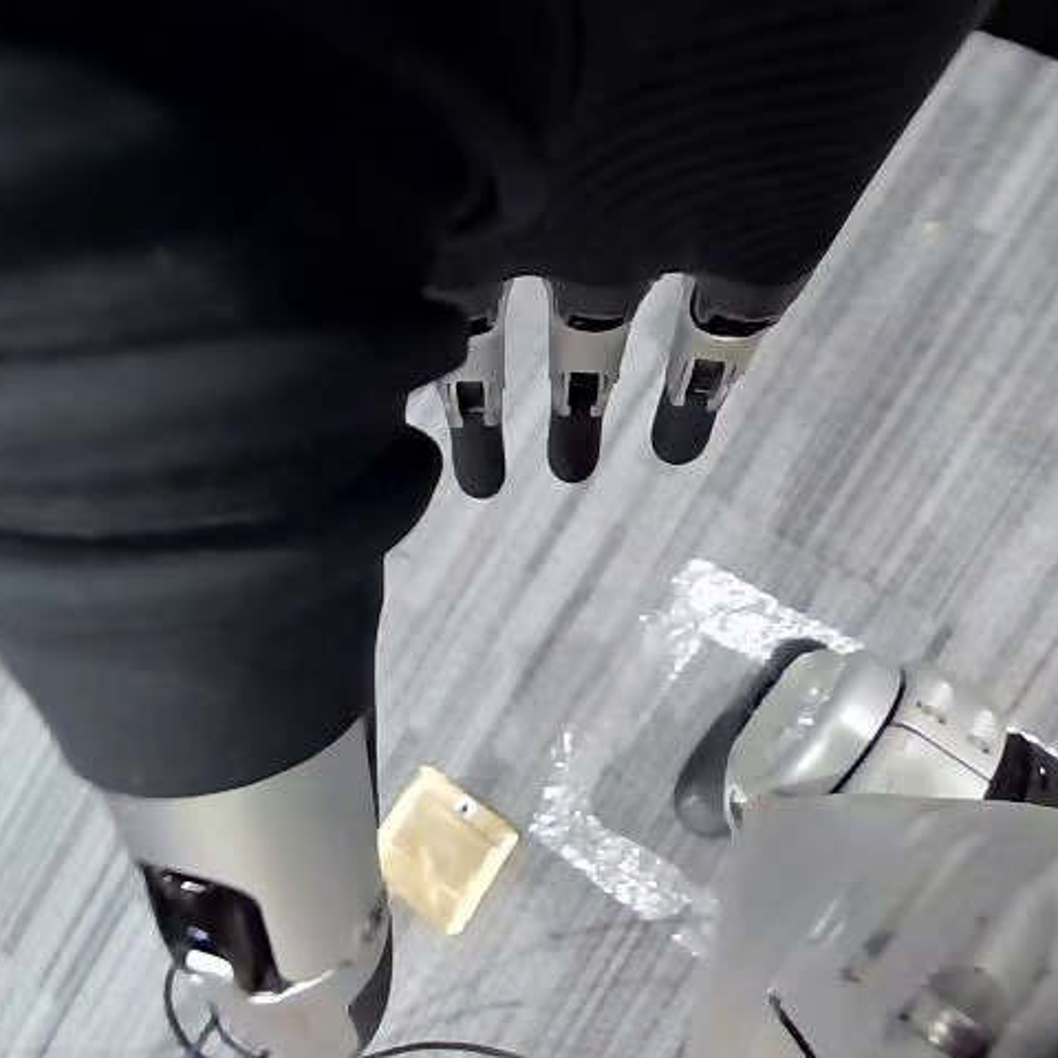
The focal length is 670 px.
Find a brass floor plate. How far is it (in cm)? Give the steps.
Pixel: (448, 847)
Endpoints: (404, 899), (475, 801)
Size in the image = √((475 - 404)² + (899 - 801)²) = 121 px
Actual size ≈ 10.4 cm
Distance = focal length · actual size / size in the image = 670 · 10.4 / 121 = 57.6 cm
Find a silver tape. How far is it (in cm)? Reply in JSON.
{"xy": [741, 607], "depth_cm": 57.9}
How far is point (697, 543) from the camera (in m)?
0.597
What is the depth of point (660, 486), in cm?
61.2
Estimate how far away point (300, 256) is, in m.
0.042
